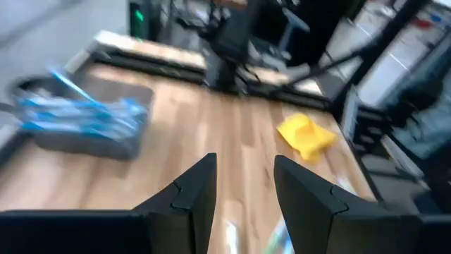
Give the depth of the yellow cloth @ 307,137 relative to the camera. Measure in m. Roughly 0.581 meters.
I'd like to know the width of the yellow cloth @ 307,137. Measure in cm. 11.5 centimeters wide.
